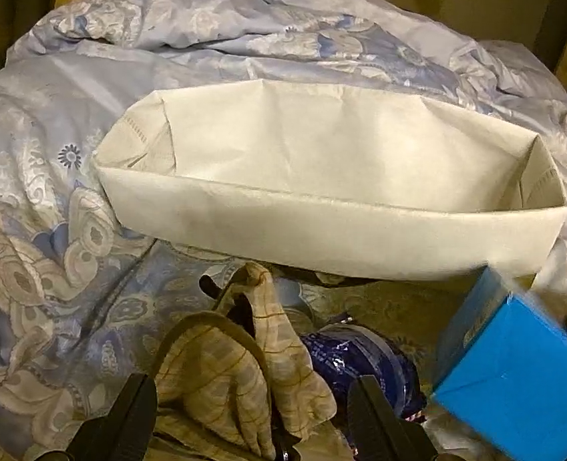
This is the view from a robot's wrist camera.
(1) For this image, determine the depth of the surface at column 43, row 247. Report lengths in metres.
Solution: Roughly 0.27 metres.
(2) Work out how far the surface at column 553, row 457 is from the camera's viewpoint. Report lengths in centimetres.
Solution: Roughly 15 centimetres.
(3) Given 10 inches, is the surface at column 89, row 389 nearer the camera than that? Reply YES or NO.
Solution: YES.
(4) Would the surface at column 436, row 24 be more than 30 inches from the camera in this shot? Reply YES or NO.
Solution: NO.
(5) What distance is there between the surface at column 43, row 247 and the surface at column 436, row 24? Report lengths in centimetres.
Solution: Roughly 63 centimetres.
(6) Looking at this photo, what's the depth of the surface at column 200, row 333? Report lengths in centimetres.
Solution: Roughly 12 centimetres.
